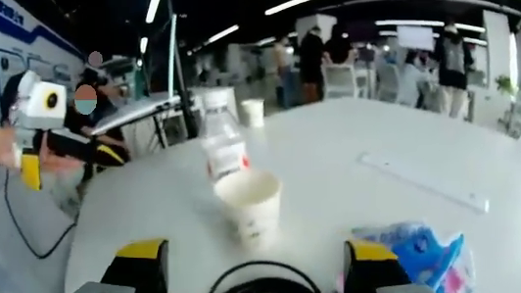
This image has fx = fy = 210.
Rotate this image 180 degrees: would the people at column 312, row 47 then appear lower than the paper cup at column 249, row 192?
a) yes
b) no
a)
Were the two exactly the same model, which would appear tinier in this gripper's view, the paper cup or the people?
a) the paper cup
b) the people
b)
